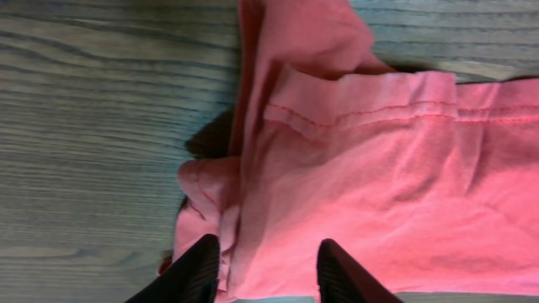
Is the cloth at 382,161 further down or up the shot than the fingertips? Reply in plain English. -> In the shot, the cloth at 382,161 appears further up.
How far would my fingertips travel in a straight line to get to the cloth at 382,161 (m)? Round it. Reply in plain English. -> The Euclidean distance from the gripper fingertips to the cloth at 382,161 is 0.07 meters.
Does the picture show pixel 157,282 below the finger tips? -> Yes.
